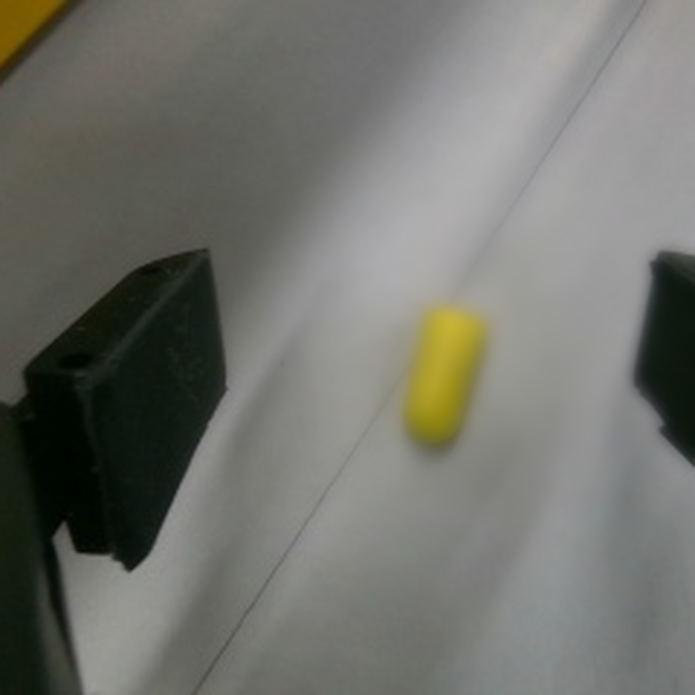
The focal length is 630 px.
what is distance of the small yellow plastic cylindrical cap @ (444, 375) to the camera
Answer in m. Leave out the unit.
0.116
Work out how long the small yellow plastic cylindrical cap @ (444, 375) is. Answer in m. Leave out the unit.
0.026
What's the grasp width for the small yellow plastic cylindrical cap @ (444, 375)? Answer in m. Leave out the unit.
0.012
